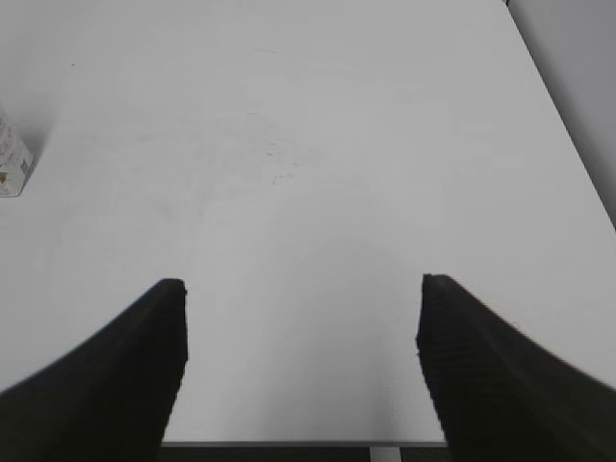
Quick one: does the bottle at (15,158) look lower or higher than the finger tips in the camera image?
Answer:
higher
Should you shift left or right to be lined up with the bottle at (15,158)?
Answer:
left
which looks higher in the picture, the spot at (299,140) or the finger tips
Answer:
the spot at (299,140)
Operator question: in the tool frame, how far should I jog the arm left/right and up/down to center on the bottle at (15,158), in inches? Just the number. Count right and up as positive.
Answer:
(-10.1, -2.3)
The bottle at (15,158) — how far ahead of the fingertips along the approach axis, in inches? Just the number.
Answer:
12.6
